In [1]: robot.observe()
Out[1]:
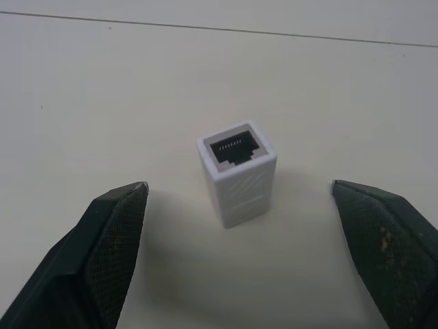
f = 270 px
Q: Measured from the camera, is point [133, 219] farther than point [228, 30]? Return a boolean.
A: false
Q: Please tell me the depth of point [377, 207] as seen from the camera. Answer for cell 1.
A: 7.2 cm
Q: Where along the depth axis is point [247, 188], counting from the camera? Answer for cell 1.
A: 8.7 cm
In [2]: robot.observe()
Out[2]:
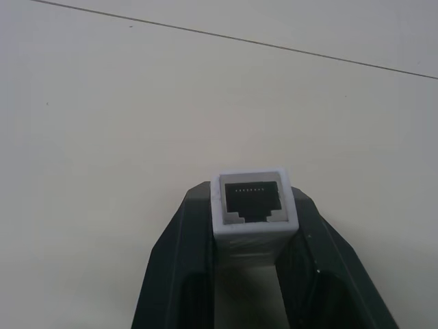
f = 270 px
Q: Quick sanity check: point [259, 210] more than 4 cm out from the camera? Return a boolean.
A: true
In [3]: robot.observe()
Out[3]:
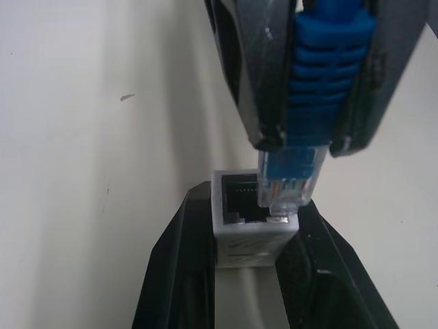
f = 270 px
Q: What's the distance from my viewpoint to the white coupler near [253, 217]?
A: 6.7 cm
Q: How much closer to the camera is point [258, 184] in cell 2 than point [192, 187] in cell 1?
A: 3.3 cm
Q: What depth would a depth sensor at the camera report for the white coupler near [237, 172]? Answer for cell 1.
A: 7.9 cm
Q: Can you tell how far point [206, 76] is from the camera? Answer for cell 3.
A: 13.6 cm
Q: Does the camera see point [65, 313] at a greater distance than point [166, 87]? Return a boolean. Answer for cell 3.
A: false
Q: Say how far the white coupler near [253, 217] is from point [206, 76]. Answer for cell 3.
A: 9.1 cm
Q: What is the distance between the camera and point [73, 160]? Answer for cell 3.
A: 11.0 cm
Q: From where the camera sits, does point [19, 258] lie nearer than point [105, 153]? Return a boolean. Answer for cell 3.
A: true
